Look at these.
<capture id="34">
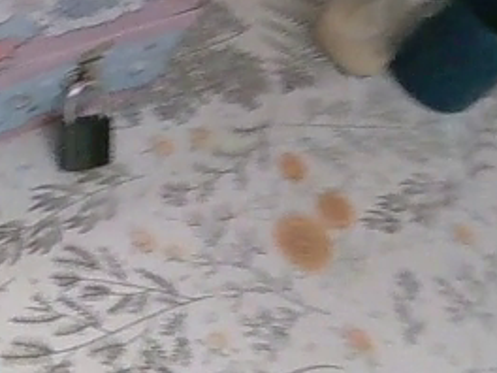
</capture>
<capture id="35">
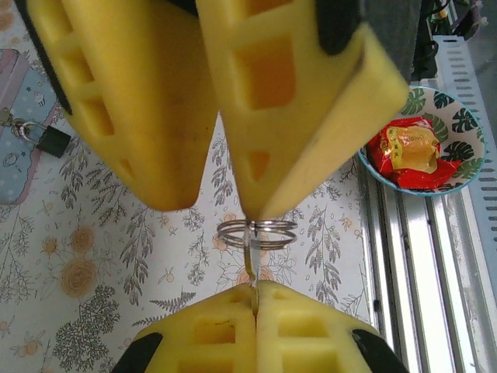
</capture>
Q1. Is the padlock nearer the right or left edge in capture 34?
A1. left

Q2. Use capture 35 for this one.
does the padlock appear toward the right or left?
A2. left

